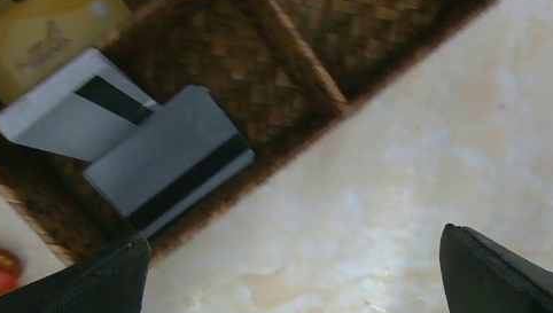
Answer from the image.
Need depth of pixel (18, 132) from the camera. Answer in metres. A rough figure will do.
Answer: 0.22 metres
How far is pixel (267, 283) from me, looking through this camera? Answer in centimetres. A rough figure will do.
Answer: 33 centimetres
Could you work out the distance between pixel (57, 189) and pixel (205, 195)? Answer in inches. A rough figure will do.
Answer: 3 inches
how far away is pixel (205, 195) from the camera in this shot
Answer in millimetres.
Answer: 310 millimetres
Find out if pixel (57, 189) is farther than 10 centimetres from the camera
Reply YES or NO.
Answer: YES
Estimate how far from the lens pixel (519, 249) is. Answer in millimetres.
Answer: 346 millimetres
